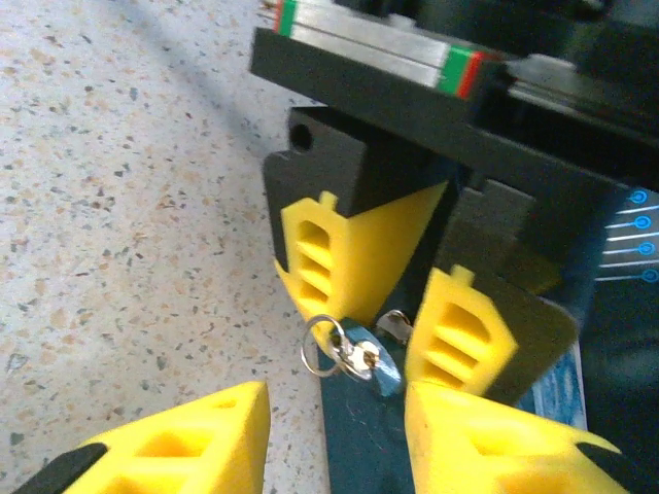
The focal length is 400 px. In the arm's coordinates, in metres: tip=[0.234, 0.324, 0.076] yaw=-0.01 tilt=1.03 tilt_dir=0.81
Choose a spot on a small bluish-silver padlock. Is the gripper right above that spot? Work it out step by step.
Small bluish-silver padlock: at (385, 368)
Going straight down, the gripper lands at: (188, 382)
Gap right in the image ≈ 0.023 m
Gap up in the image ≈ 0.006 m
Image right, in the arm's axes = (cos(yaw), sin(yaw)) = (cos(-0.01), sin(-0.01)) = (1.000, -0.010)
Image up, in the arm's axes = (-sin(yaw), cos(yaw)) = (0.010, 1.000)
Move = gap right × image right + gap up × image up = 0.023 × (1.000, -0.010) + 0.006 × (0.010, 1.000) = (0.023, 0.006) m
Target = tip + move = (0.234, 0.324) + (0.023, 0.006) = (0.257, 0.330) m
Length of the move = √(0.023² + 0.006²) = 0.024 m
Lined up (within 0.02 m)? 0.024 ≥ 0.02, so no
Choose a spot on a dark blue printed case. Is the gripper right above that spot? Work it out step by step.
Dark blue printed case: at (360, 453)
Going straight down, the gripper lands at: (188, 382)
Gap right in the image ≈ 0.065 m
Gap up in the image ≈ -0.031 m
Image right, in the arm's axes = (cos(yaw), sin(yaw)) = (cos(-0.01), sin(-0.01)) = (1.000, -0.010)
Image up, in the arm's axes = (-sin(yaw), cos(yaw)) = (0.010, 1.000)
Move = gap right × image right + gap up × image up = 0.065 × (1.000, -0.010) + (-0.031) × (0.010, 1.000) = (0.065, -0.032) m
Target = tip + move = (0.234, 0.324) + (0.065, -0.032) = (0.299, 0.292) m
Length of the move = √(0.065² + (-0.032)²) = 0.072 m
Lined up (within 0.02 m)? 0.072 ≥ 0.02, so no
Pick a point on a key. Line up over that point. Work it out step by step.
Key: at (356, 356)
Going straight down, the gripper lands at: (188, 382)
Gap right in the image ≈ 0.020 m
Gap up in the image ≈ 0.009 m
Image right, in the arm's axes = (cos(yaw), sin(yaw)) = (cos(-0.01), sin(-0.01)) = (1.000, -0.010)
Image up, in the arm's axes = (-sin(yaw), cos(yaw)) = (0.010, 1.000)
Move = gap right × image right + gap up × image up = 0.020 × (1.000, -0.010) + 0.009 × (0.010, 1.000) = (0.020, 0.009) m
Target = tip + move = (0.234, 0.324) + (0.020, 0.009) = (0.254, 0.333) m
Length of the move = √(0.020² + 0.009²) = 0.022 m
Already lined up (within 0.02 m)? 0.022 ≥ 0.02, so no
